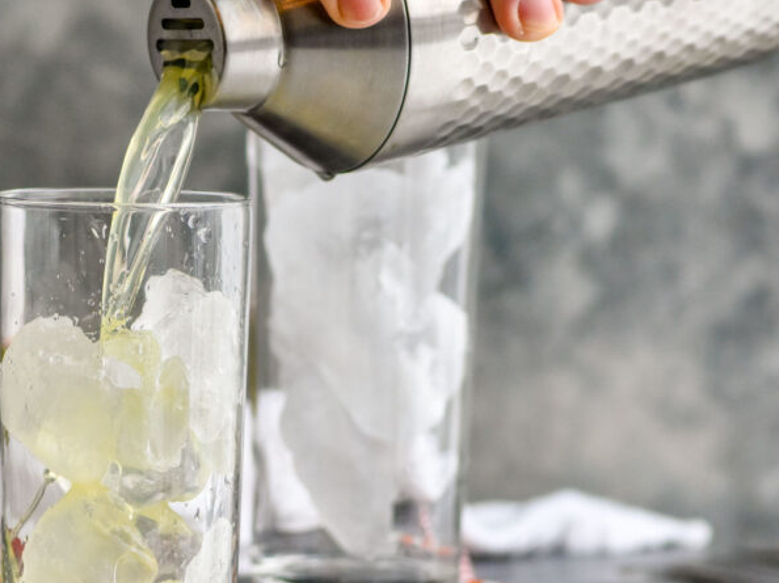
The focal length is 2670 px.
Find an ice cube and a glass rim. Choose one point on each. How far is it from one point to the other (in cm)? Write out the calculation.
Ice cube: at (199, 355), depth ≈ 63.9 cm
Glass rim: at (106, 199), depth ≈ 67.3 cm
Offset in the image plane ≈ 4.5 cm
Depth offset = 67.3 - 63.9 = 3.4 cm
Distance = sqrt(offset in the image plane^2 + depth offset^2) = sqrt(4.5^2 + 3.4^2) = 5.6 cm
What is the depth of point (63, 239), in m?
0.638
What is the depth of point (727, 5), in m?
0.739
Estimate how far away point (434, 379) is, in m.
0.785
